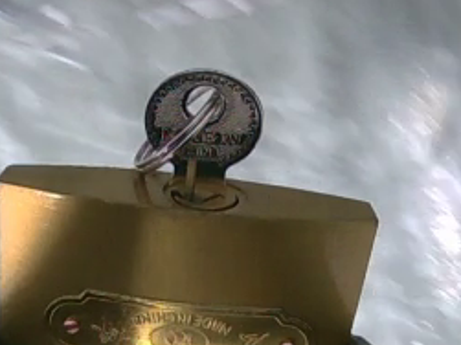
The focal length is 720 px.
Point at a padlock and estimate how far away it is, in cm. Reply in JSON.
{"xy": [177, 305], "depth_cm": 13.0}
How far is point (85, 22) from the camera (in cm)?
30.4
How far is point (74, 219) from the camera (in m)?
0.124
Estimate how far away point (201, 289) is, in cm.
12.8
